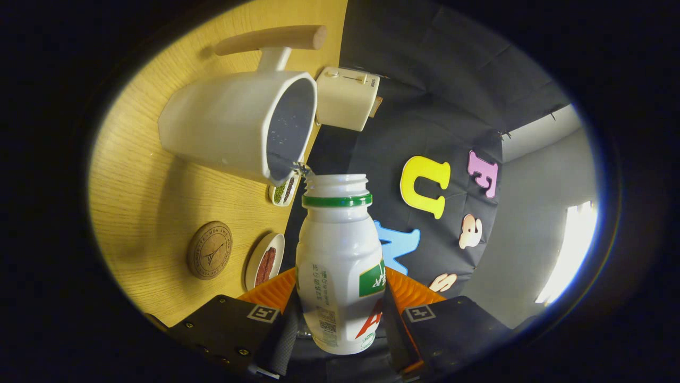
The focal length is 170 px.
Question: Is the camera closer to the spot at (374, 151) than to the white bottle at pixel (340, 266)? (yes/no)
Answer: no

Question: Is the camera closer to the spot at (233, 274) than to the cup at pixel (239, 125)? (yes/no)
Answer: no

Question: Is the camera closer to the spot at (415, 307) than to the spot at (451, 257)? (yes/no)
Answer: yes

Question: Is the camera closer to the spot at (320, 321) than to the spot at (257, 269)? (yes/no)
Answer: yes

